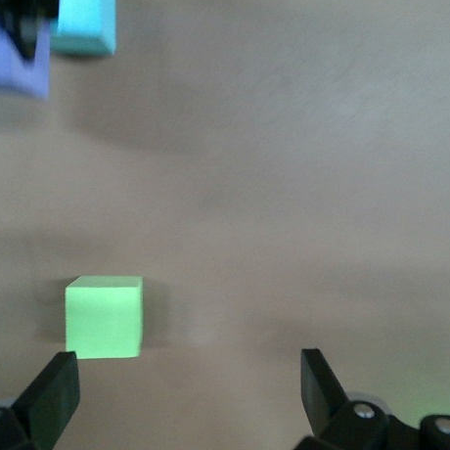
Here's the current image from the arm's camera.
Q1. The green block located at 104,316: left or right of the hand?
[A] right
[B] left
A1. B

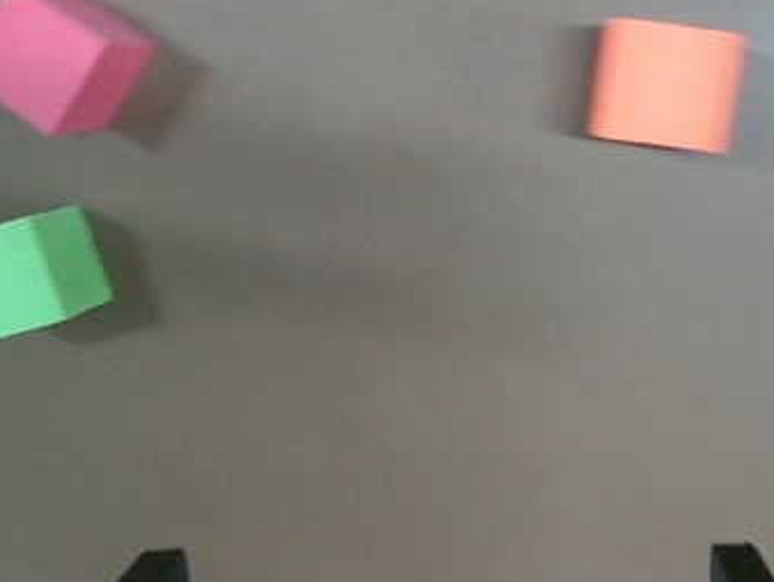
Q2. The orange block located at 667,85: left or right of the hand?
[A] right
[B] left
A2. A

